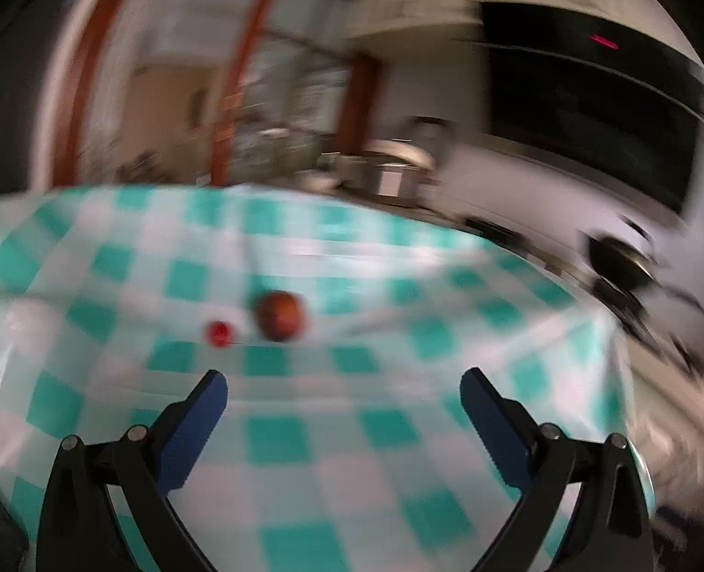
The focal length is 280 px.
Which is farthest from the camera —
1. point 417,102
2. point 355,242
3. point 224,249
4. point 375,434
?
point 417,102

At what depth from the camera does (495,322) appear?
0.37m

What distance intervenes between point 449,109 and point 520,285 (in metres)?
1.12

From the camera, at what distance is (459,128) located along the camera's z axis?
3.676 feet

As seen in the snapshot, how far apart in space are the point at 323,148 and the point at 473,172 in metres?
0.88

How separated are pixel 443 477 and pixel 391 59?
6.070 feet

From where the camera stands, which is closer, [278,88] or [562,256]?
[562,256]

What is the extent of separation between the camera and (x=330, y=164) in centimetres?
131.4

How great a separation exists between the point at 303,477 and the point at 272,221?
32.7 cm

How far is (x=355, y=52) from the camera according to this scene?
1256 millimetres

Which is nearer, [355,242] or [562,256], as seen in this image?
[355,242]

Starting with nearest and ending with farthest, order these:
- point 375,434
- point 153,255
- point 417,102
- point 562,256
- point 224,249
point 375,434
point 153,255
point 224,249
point 562,256
point 417,102

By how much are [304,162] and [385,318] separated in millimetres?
1407

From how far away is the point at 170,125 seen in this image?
2150mm

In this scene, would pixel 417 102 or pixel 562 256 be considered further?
pixel 417 102

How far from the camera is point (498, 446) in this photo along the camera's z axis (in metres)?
0.07

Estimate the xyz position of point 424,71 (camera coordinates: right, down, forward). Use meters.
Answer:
(0.394, -1.150, 1.173)

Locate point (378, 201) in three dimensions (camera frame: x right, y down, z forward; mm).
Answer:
(103, -319, 1048)

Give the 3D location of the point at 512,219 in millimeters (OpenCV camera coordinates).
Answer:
(682, -283, 1051)

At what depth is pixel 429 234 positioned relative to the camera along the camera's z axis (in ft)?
1.66

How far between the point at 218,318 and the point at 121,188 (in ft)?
0.79

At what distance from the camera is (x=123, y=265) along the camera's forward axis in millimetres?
289

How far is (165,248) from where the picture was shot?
0.33 metres
